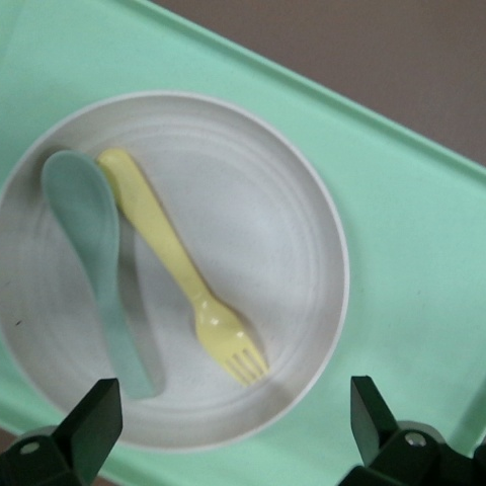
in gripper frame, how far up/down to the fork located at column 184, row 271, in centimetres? up 3.7 centimetres
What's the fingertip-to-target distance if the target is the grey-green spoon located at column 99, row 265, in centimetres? approximately 10.7 centimetres
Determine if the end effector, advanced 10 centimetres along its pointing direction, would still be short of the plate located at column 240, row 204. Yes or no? no
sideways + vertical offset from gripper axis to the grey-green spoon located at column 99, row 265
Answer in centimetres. left 7.9 centimetres, then up 4.1 centimetres
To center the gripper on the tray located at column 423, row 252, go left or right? right
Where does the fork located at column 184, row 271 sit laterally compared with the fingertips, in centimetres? left 3.3 centimetres
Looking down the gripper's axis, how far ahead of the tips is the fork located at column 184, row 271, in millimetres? approximately 67 millimetres
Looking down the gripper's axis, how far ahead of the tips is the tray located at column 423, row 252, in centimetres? approximately 7.0 centimetres
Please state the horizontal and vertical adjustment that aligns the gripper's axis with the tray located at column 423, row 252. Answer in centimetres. right 10.6 centimetres, then up 4.7 centimetres
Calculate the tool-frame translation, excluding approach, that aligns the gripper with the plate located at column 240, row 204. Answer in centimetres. left 0.1 centimetres, then up 7.5 centimetres
